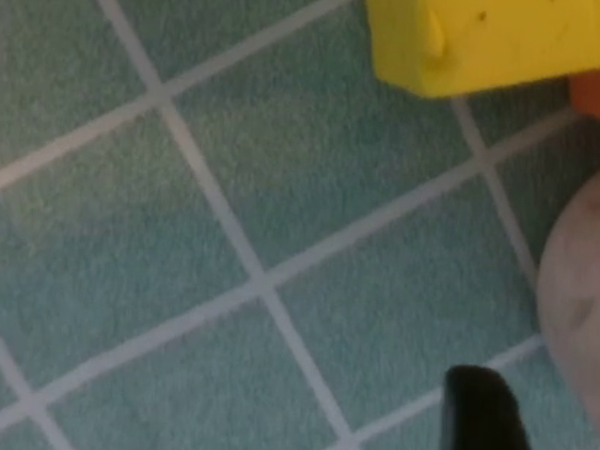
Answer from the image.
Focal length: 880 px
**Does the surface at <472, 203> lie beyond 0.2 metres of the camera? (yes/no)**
No

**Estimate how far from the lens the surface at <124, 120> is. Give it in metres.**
Close to 0.159 metres.

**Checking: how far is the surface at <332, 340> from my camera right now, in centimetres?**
Somewhere near 17.4 centimetres.

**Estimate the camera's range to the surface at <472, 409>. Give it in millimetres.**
It's roughly 101 millimetres from the lens.

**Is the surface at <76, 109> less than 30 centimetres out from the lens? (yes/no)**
Yes

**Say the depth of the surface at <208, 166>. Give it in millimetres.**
I'd say 163 millimetres.

